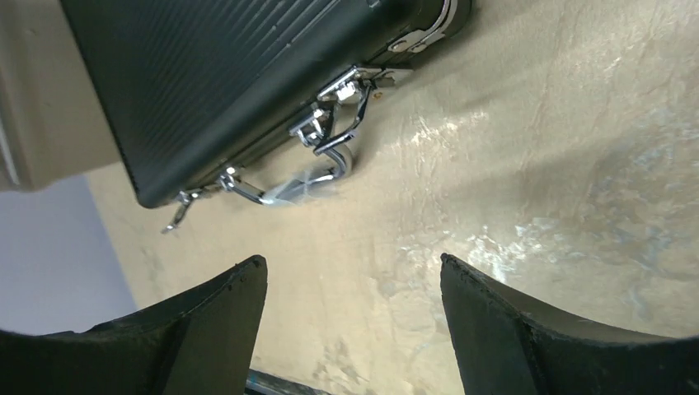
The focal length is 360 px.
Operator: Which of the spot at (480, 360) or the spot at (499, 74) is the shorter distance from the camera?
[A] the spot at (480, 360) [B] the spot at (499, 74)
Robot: [A] the spot at (480, 360)
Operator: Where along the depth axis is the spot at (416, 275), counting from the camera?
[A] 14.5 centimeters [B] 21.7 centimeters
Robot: [B] 21.7 centimeters
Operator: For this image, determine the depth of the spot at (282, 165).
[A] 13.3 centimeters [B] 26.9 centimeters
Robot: [B] 26.9 centimeters
